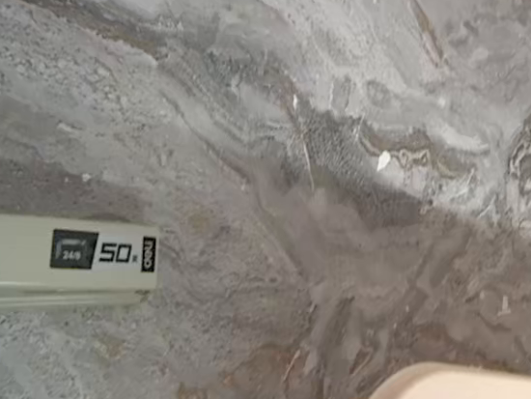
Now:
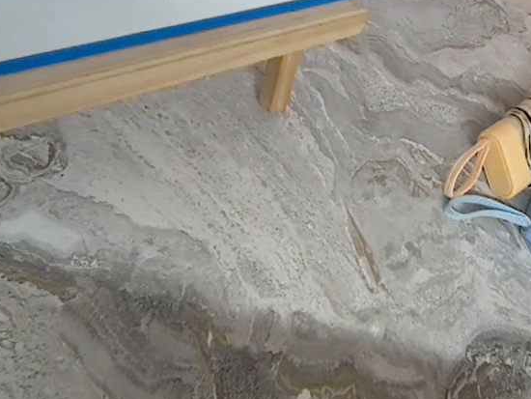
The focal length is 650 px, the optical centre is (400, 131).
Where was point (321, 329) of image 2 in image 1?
[394, 98]
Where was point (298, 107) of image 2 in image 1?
out of view
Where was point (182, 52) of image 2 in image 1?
out of view
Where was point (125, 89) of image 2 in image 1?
out of view
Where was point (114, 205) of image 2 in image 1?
out of view
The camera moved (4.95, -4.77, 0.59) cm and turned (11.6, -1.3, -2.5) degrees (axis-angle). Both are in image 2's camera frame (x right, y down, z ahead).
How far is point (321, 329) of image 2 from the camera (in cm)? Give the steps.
Match in image 1: (394, 98)
Lens distortion: small, but non-square pixels can throw off triangulation
Estimated depth ≈ 37.5 cm
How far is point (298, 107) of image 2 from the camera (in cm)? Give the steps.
Match in image 1: out of view, so can't triangulate
Estimated depth ≈ 41.7 cm
